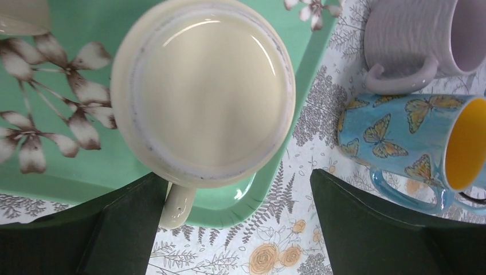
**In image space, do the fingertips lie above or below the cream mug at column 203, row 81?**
The fingertips appear below the cream mug at column 203, row 81 in the picture.

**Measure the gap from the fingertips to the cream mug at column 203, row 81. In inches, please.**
Close to 2.5 in.

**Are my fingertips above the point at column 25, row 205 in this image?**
Yes.

